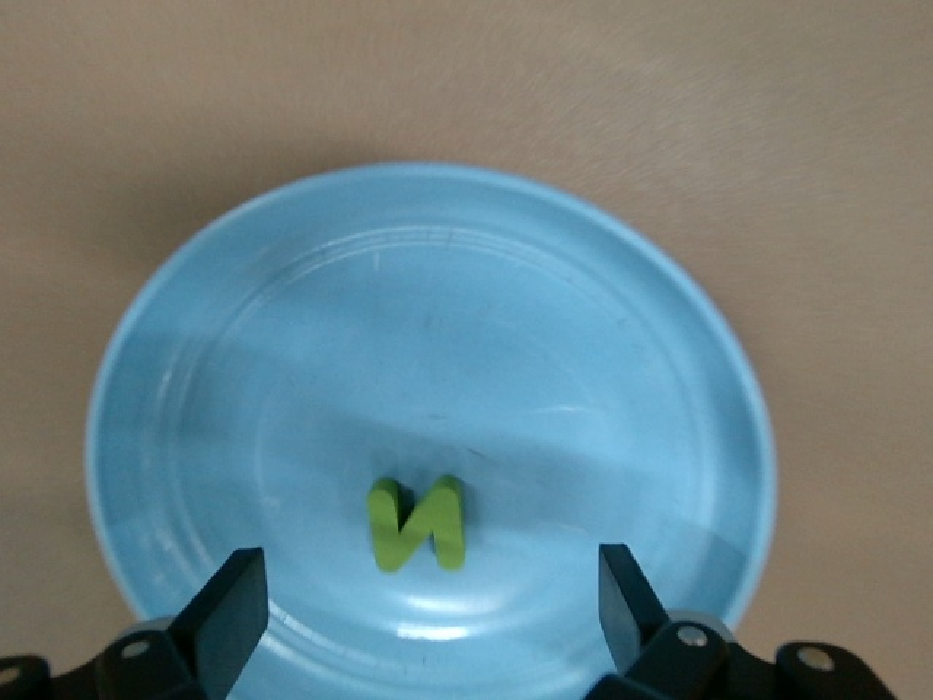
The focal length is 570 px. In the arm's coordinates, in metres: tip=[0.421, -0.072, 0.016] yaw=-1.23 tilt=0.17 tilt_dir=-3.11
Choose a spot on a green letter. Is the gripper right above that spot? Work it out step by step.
Green letter: pixel (435, 516)
Going straight down, the gripper lands at: (437, 531)
Gap right in the picture ≈ 0.000 m
Gap up in the picture ≈ 0.005 m
Picture right, in the arm's axes = (cos(yaw), sin(yaw)) = (cos(-1.23), sin(-1.23)) = (0.334, -0.942)
Picture up, in the arm's axes = (-sin(yaw), cos(yaw)) = (0.942, 0.334)
Move = gap right × picture right + gap up × picture up = 0.000 × (0.334, -0.942) + 0.005 × (0.942, 0.334) = (0.005, 0.002) m
Target = tip + move = (0.421, -0.072) + (0.005, 0.002) = (0.426, -0.070) m
Distance to move = √(0.005² + 0.002²) = 0.005 m
Lined up (within 0.02 m)? 0.005 < 0.02, so yes
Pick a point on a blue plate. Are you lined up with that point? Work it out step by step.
Blue plate: pixel (413, 324)
Going straight down, the gripper lands at: (437, 531)
Gap right in the picture ≈ -0.007 m
Gap up in the picture ≈ 0.065 m
Picture right, in the arm's axes = (cos(yaw), sin(yaw)) = (cos(-1.23), sin(-1.23)) = (0.334, -0.942)
Picture up, in the arm's axes = (-sin(yaw), cos(yaw)) = (0.942, 0.334)
Move = gap right × picture right + gap up × picture up = -0.007 × (0.334, -0.942) + 0.065 × (0.942, 0.334) = (0.059, 0.028) m
Target = tip + move = (0.421, -0.072) + (0.059, 0.028) = (0.480, -0.044) m
Distance to move = √(0.059² + 0.028²) = 0.065 m
Lined up (within 0.02 m)? 0.065 ≥ 0.02, so no
